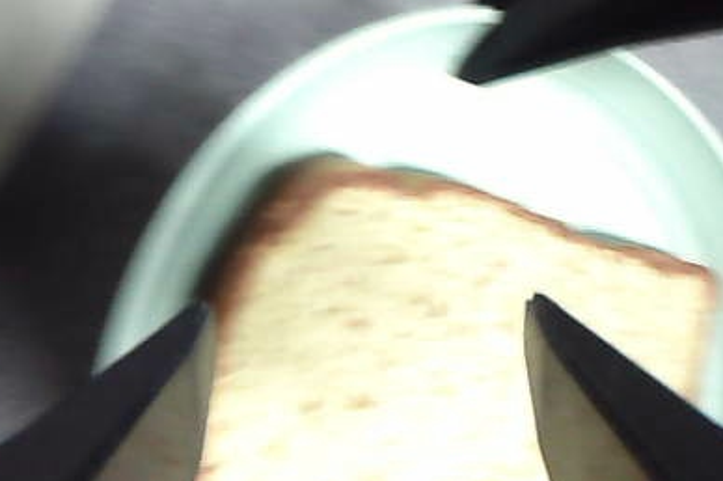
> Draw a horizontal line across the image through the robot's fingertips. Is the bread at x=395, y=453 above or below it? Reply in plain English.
In the image, the bread at x=395, y=453 is below the robot's fingertips.
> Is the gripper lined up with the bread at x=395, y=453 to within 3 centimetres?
nope
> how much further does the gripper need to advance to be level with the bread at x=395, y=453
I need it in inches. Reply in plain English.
In the pointing direction, the distance still to close between the jaws and the bread at x=395, y=453 is 1.7 inches.
